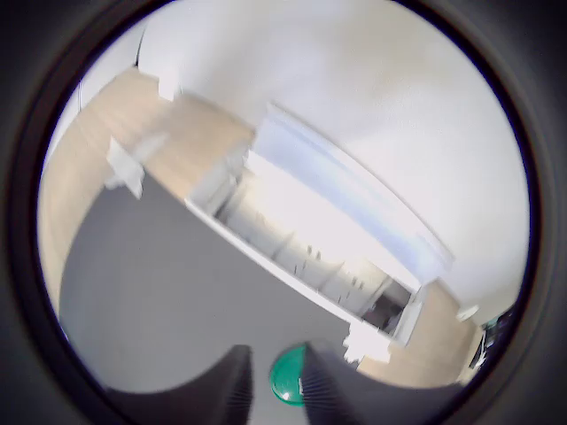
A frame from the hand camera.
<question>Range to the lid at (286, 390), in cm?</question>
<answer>20.7 centimetres</answer>
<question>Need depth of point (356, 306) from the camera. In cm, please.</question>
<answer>37.8 centimetres</answer>
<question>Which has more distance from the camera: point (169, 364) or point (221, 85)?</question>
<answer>Point (221, 85)</answer>
